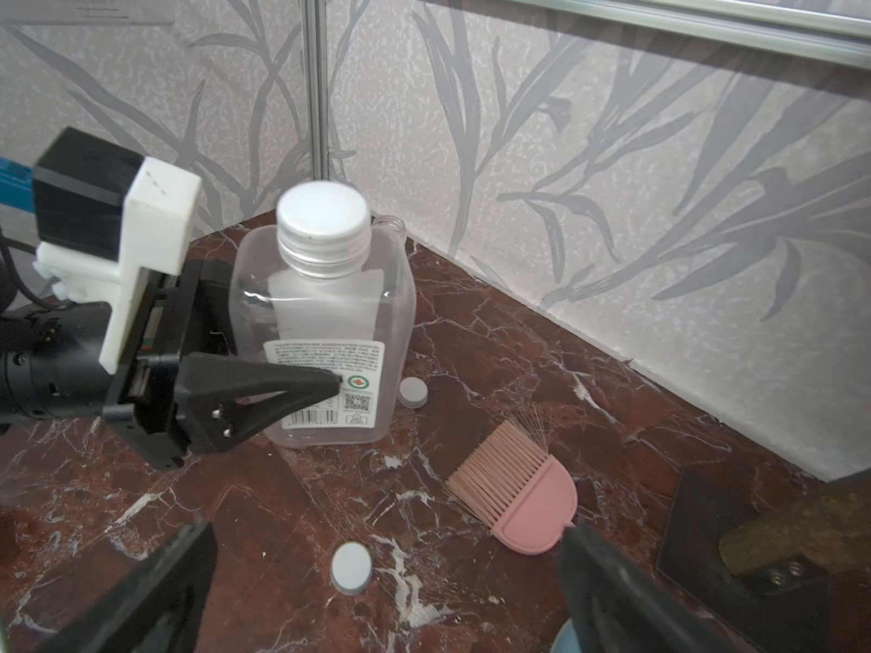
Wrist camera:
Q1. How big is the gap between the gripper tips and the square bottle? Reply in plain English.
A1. The fingertips are 95mm from the square bottle.

